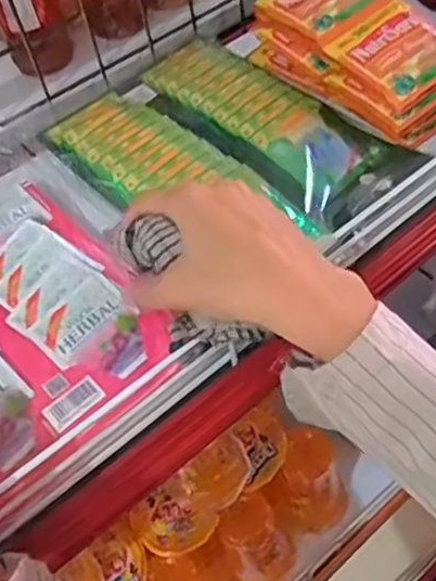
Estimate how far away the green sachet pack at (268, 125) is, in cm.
52.5
